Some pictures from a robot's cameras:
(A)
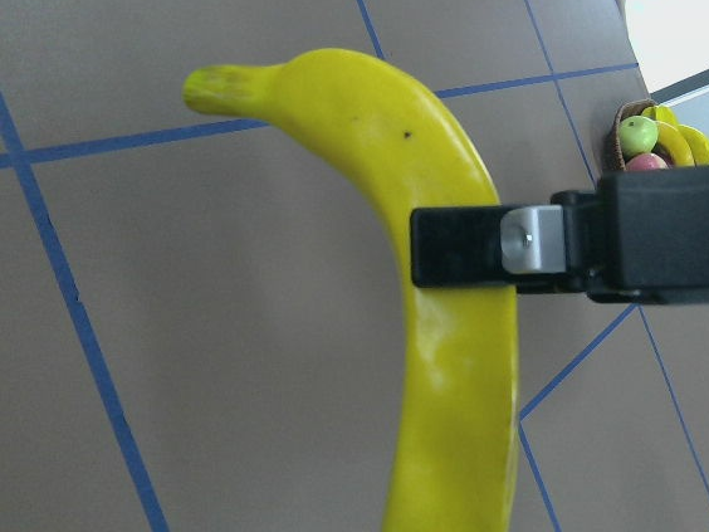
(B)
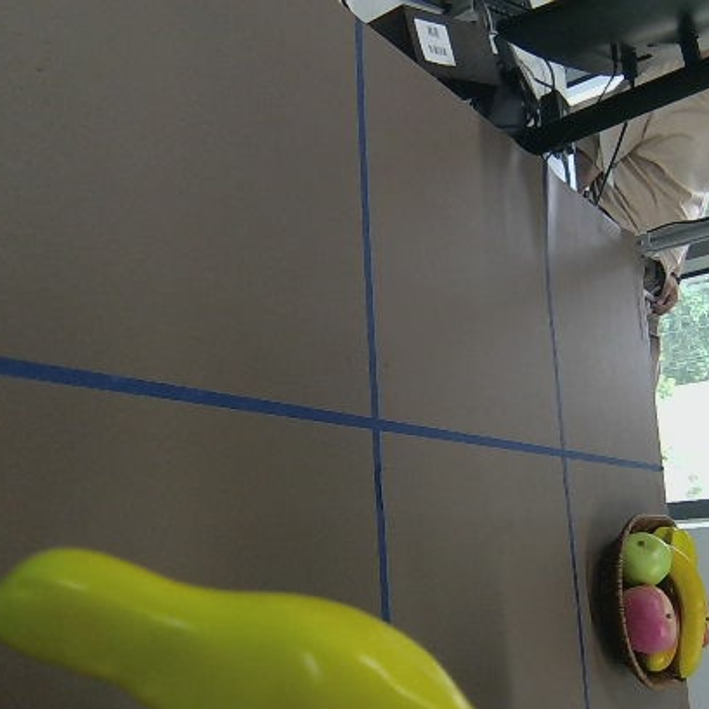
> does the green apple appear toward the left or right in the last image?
right
